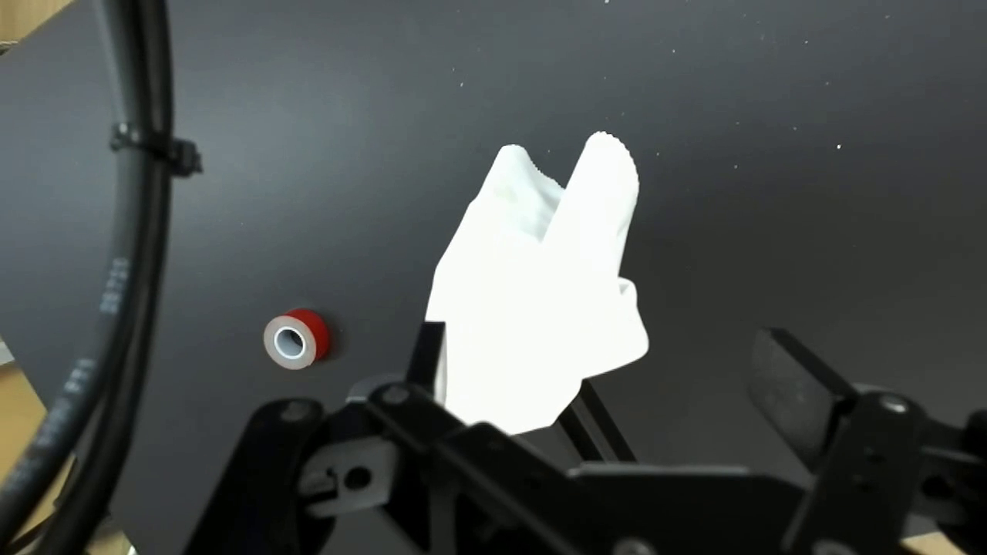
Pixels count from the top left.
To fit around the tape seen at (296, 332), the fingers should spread 0.059m.
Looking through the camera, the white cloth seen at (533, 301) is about 0.219m away.
